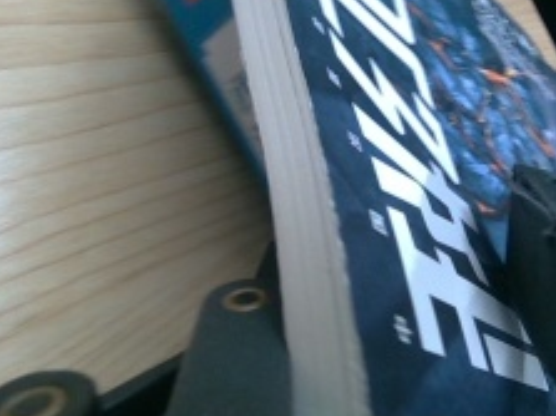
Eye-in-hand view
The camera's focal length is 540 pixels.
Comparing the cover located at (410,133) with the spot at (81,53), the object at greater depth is the spot at (81,53).
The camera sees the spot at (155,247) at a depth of 14.0 cm.
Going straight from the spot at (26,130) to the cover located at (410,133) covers 8.4 cm.
